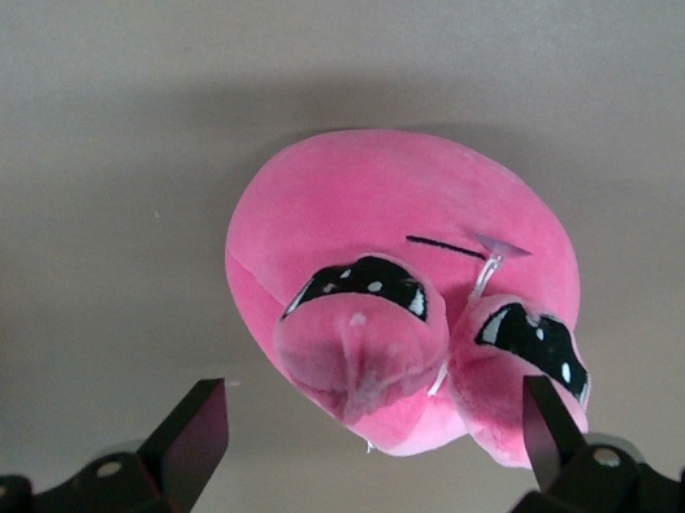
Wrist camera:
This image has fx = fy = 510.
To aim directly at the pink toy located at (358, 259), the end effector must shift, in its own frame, up.
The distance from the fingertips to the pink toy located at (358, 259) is 2.4 in.
